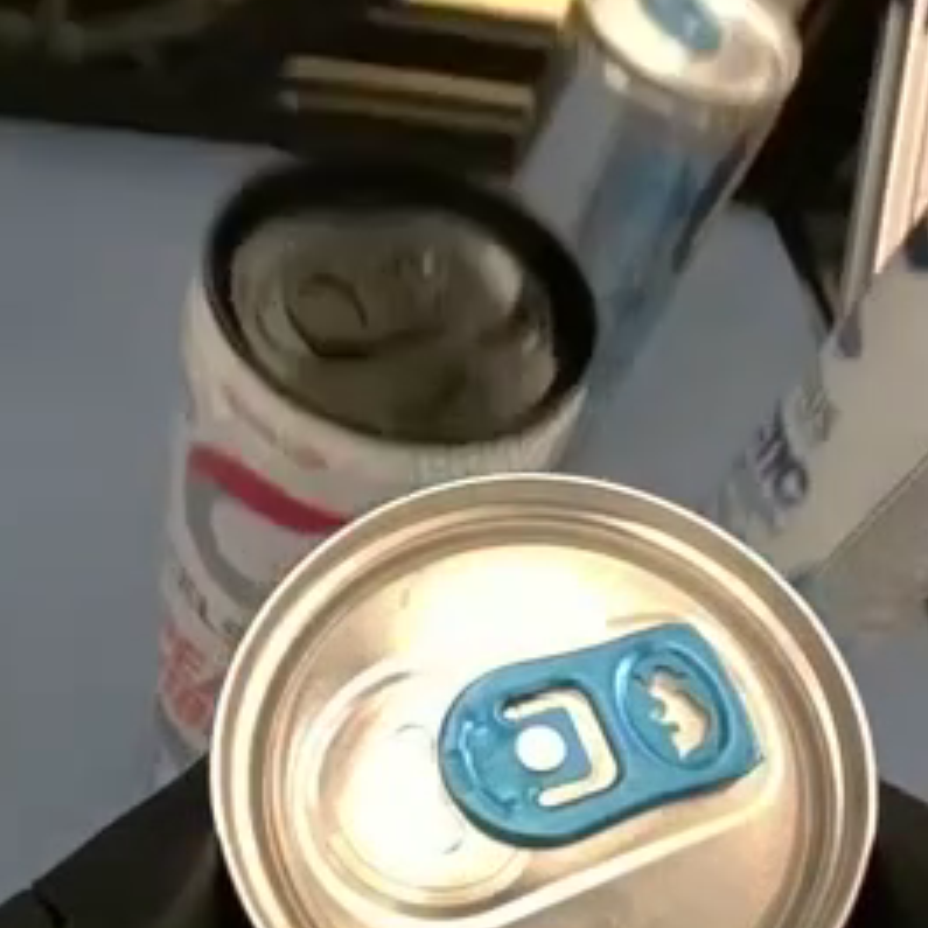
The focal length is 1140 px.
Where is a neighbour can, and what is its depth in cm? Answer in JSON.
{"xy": [677, 54], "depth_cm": 24.0}
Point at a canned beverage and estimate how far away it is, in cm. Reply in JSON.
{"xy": [544, 772], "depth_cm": 8.5}
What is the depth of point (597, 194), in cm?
25.7
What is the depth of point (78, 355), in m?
0.339
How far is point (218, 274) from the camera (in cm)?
14.4
